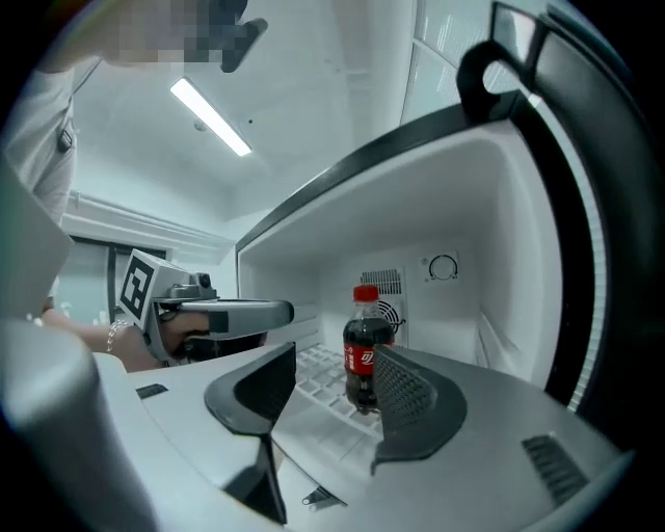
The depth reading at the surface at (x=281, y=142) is 214.5cm.
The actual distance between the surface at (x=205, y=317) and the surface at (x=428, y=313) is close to 30.8cm.
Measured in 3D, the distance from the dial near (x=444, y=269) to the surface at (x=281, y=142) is 297.7cm.
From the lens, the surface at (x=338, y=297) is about 37.7cm away.
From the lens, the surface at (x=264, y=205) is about 263.9cm away.
